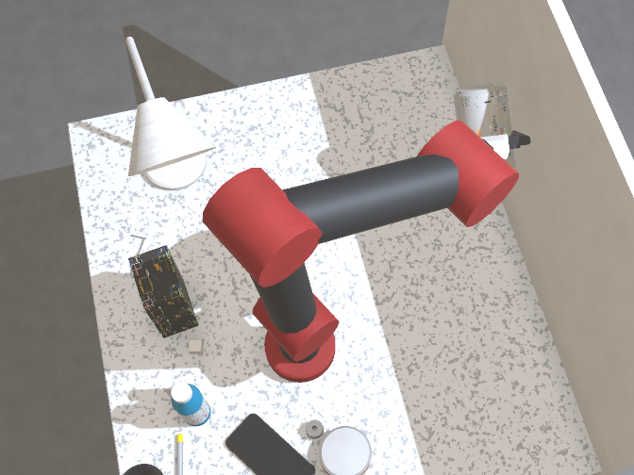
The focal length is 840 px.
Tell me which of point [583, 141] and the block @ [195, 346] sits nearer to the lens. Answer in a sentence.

Depth-wise, of point [583, 141] and the block @ [195, 346], the nearer is point [583, 141].

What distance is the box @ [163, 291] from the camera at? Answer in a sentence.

Relative to the camera, the box @ [163, 291] sits at a depth of 133 cm.

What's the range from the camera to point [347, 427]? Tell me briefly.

By my estimate, point [347, 427] is 136 cm from the camera.

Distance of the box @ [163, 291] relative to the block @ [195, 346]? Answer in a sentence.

As the crow flies, the block @ [195, 346] to the box @ [163, 291] is 15 cm.

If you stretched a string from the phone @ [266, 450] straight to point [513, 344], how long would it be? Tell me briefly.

The distance from the phone @ [266, 450] to point [513, 344] is 46 cm.

